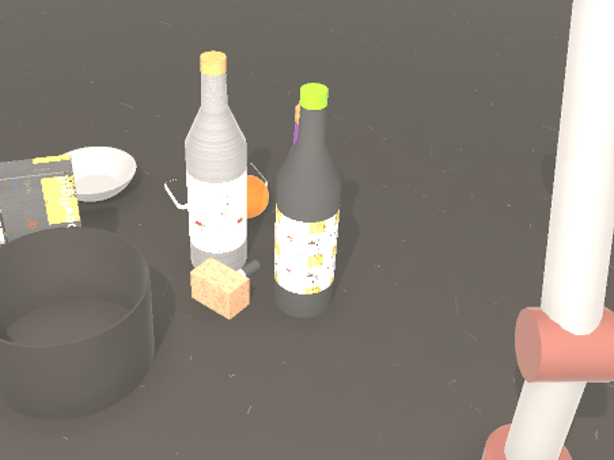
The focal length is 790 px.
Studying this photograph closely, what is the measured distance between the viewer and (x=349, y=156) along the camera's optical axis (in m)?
1.31

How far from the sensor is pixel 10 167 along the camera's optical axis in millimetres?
901

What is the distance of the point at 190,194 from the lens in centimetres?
99.1

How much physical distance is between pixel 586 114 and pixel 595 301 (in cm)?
16.0

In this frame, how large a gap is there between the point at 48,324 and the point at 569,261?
619 mm

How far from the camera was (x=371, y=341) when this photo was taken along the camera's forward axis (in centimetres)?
97.1

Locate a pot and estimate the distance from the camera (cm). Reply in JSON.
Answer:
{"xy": [48, 308], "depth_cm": 98.2}

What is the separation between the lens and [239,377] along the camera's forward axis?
0.91 m

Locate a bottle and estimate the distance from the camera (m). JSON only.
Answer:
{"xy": [216, 173], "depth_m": 0.953}

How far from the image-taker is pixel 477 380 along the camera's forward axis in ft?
3.05

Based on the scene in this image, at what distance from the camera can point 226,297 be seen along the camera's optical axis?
0.97m

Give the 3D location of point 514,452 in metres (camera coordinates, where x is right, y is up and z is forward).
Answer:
(0.202, -0.217, 0.785)

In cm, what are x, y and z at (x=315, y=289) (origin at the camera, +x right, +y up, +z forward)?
(1.1, -7.3, 97.3)

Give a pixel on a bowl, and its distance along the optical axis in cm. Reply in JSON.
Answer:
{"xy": [101, 171], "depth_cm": 122.8}

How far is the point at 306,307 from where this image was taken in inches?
38.88
